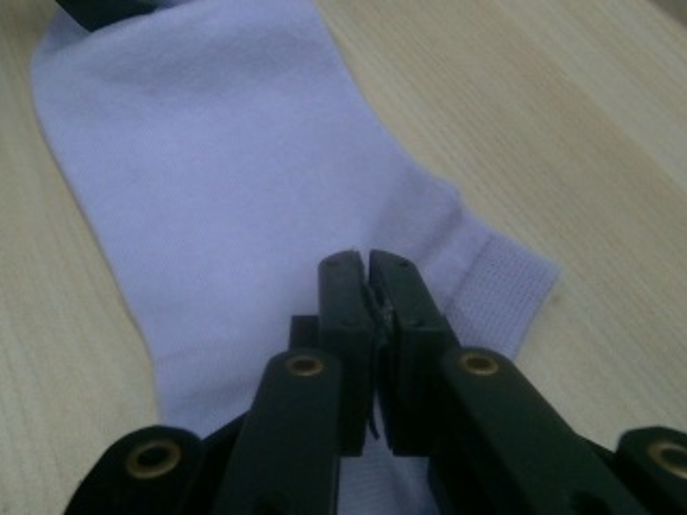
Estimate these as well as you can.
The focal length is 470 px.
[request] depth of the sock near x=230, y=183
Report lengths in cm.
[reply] Depth: 11.2 cm.
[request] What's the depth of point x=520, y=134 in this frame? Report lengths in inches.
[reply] That's 5.5 in.
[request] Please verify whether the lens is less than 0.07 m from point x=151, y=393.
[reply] No.
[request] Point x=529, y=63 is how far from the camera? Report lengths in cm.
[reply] 14.9 cm, roughly.
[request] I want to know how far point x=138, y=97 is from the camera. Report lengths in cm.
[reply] 12.3 cm from the camera.
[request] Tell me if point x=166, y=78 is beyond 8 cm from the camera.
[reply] Yes.
